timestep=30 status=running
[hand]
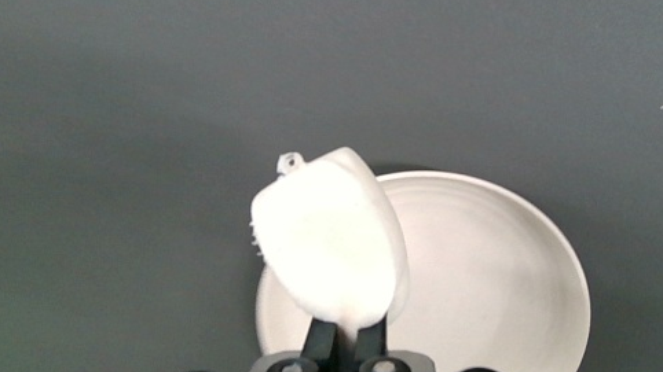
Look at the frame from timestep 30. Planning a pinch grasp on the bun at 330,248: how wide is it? about 41 millimetres
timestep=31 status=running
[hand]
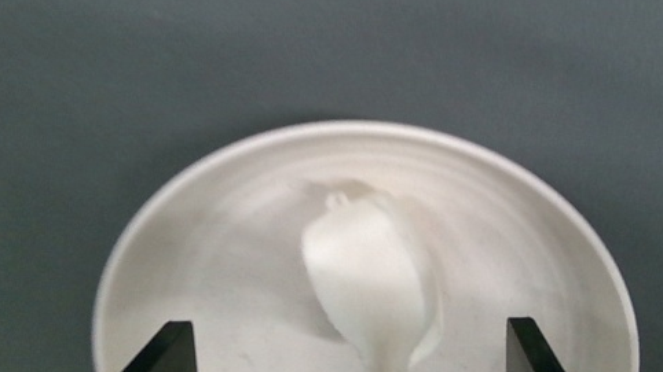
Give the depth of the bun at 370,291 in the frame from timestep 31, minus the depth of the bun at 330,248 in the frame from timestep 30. 39 millimetres
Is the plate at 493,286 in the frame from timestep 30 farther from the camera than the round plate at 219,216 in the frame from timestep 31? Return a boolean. true
